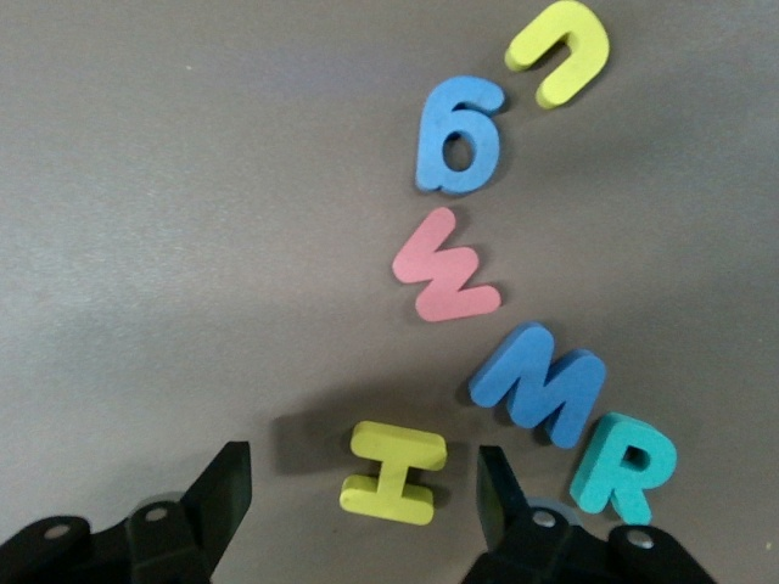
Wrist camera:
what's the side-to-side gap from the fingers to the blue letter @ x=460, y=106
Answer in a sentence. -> The side-to-side move that centers the gripper on the blue letter @ x=460, y=106 is 1.2 in to the right.
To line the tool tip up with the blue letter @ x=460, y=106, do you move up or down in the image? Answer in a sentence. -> To point right at the blue letter @ x=460, y=106, the image-frame shift for the gripper is up.
